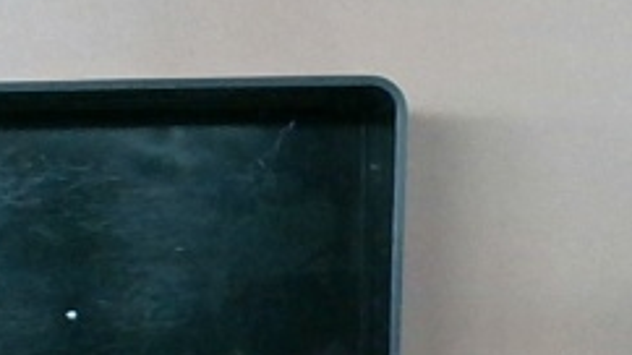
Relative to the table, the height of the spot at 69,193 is zero centimetres.
